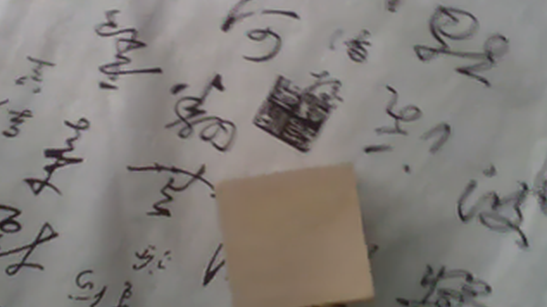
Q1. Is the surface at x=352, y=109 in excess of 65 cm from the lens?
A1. No

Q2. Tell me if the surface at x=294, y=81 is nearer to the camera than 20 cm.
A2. No

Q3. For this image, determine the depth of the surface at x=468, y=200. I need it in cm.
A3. 39.9 cm

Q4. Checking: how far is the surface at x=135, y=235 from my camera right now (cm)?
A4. 38.2 cm

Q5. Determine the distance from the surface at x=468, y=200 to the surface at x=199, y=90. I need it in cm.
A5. 14.5 cm

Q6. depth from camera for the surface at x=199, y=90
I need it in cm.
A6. 38.7 cm

